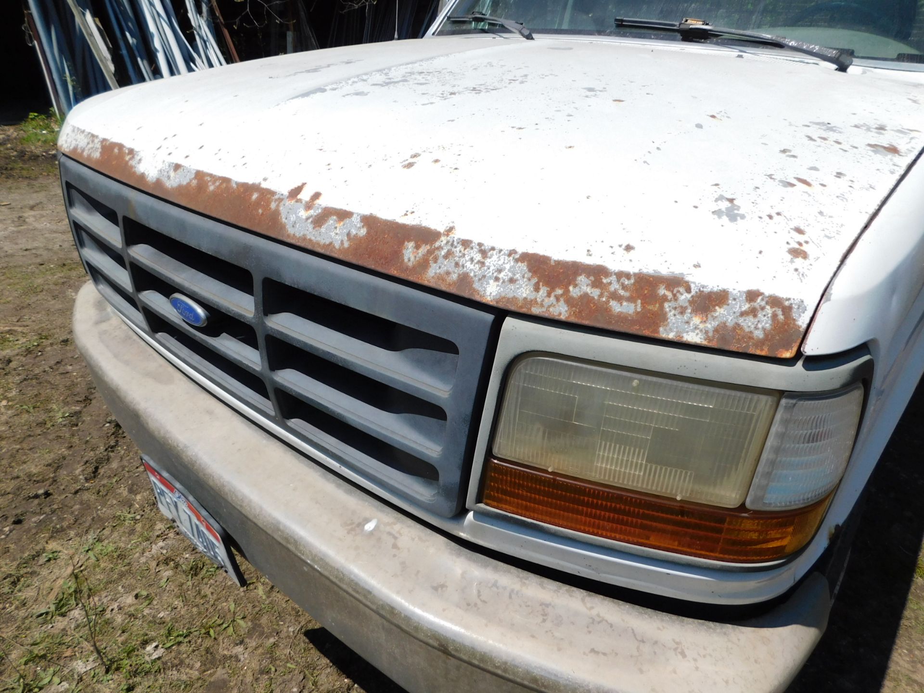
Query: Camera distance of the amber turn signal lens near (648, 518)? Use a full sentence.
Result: The range from the camera to the amber turn signal lens near (648, 518) is 32.7 in.
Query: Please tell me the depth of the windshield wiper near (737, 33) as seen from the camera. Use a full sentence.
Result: The windshield wiper near (737, 33) has a depth from the camera of 55.7 in.
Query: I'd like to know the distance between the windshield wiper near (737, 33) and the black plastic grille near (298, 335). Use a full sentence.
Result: The real-world distance between the windshield wiper near (737, 33) and the black plastic grille near (298, 335) is approximately 38.7 in.
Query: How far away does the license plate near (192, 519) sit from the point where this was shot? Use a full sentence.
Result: The camera is separated from the license plate near (192, 519) by 46.0 in.
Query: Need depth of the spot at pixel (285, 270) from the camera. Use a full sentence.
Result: The spot at pixel (285, 270) appears at a camera distance of 36.8 in.
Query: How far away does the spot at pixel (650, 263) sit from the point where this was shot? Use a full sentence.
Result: In this image, the depth of the spot at pixel (650, 263) is roughly 30.5 in.
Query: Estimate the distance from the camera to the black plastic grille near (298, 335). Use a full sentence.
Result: By my estimate, the black plastic grille near (298, 335) is 38.0 in from the camera.
